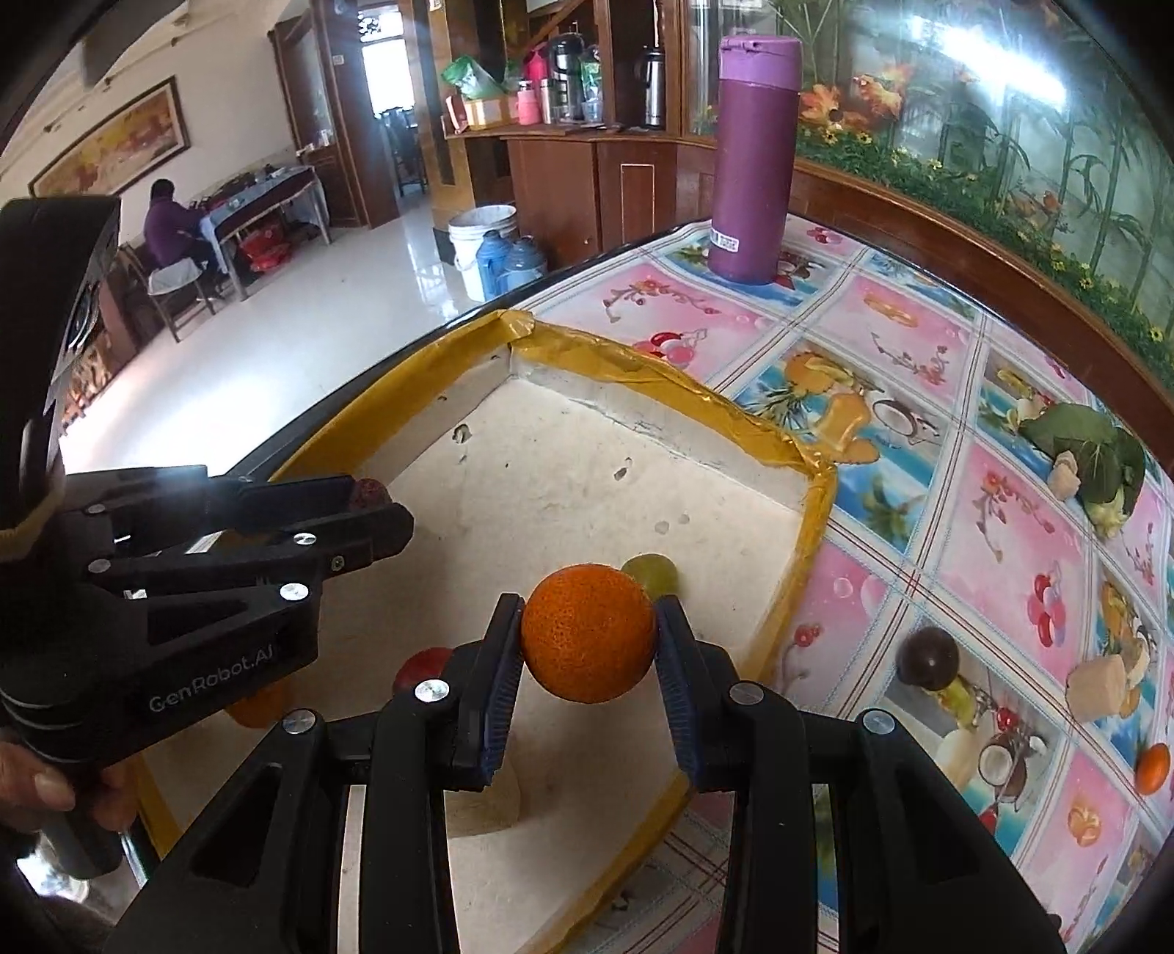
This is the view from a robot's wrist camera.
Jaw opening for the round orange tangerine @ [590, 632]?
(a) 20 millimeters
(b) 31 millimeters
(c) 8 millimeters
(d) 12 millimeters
(b)
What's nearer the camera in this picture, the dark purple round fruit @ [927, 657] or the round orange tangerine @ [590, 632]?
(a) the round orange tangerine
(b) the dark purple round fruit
(a)
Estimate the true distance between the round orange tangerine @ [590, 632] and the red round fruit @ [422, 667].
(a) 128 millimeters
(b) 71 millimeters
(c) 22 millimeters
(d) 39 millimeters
(b)
